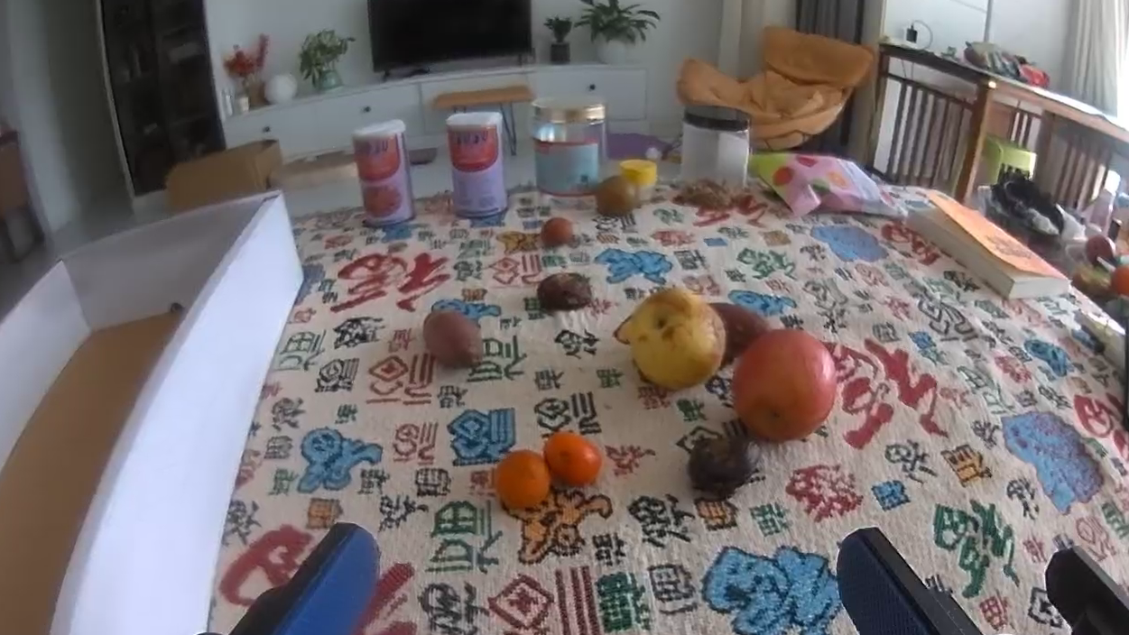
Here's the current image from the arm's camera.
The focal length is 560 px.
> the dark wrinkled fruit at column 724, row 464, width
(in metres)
Close to 0.039 metres.
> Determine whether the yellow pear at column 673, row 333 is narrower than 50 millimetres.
no
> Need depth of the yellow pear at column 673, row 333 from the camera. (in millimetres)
I'd estimate 351 millimetres.
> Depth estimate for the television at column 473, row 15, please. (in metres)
The camera is 2.411 metres from the television at column 473, row 15.
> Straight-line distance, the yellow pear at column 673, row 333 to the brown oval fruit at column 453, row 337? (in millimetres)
152 millimetres
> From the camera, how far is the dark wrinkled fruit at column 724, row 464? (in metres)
Roughly 0.294 metres.
